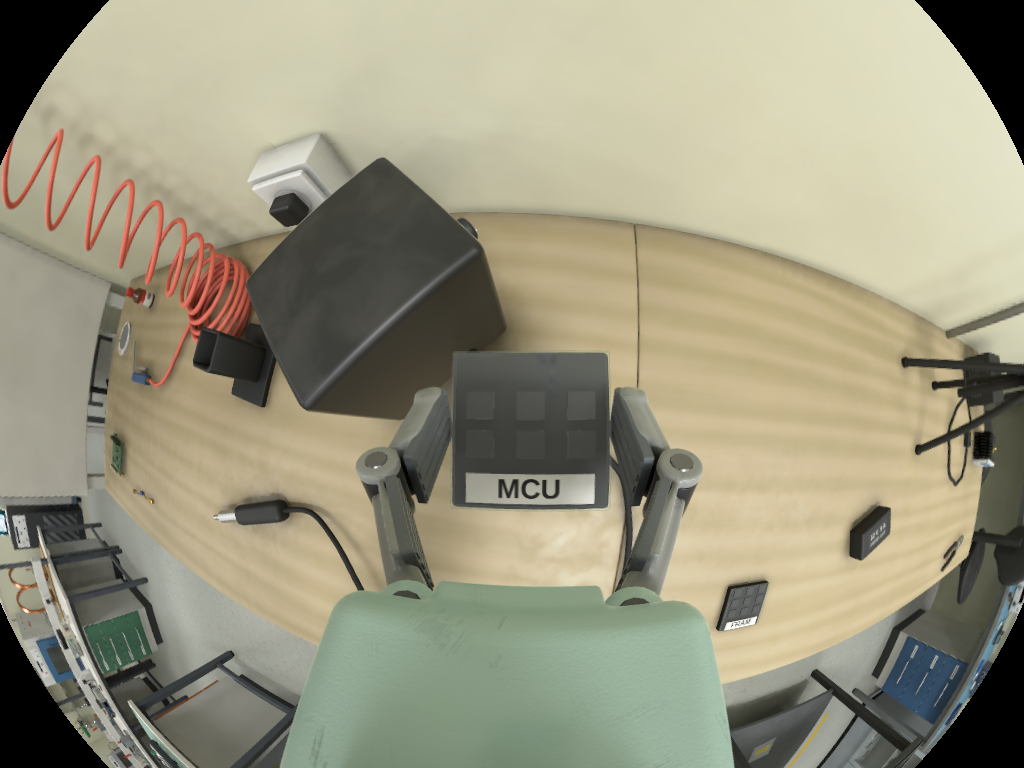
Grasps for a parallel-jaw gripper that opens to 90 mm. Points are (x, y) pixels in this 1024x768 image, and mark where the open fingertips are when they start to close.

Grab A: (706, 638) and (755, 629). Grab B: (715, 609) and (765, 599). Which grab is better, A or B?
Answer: B

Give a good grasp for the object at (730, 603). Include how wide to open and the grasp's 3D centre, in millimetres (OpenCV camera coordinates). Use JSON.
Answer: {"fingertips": [[717, 634], [737, 578]], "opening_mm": 90, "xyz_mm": [292, 302, 316]}

